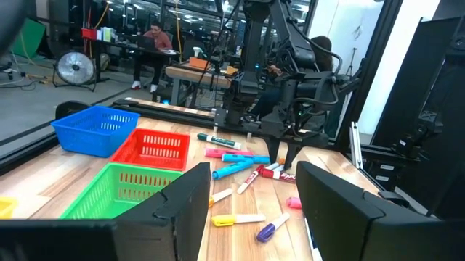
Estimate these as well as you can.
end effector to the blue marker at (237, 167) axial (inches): 14.0
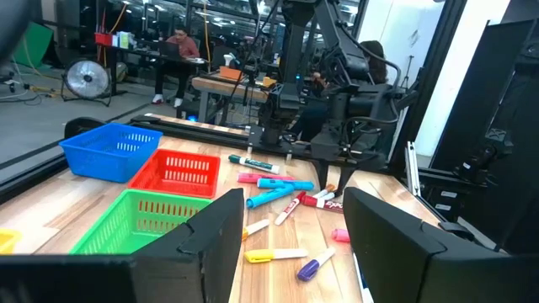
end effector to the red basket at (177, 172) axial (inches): 14.3
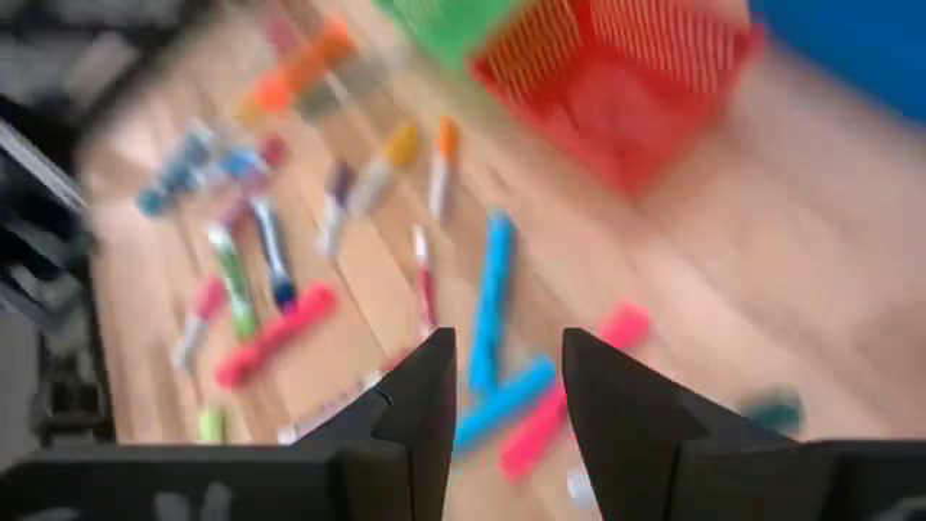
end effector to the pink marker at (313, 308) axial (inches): 9.4
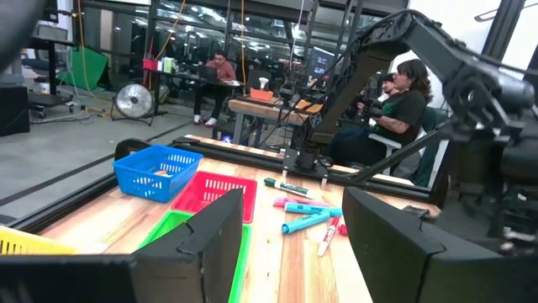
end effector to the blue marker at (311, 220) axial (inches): 13.0
